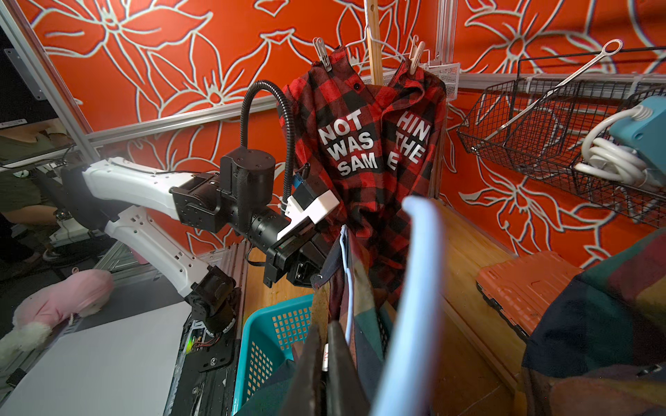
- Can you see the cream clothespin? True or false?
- true
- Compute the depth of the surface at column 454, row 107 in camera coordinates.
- 752 millimeters
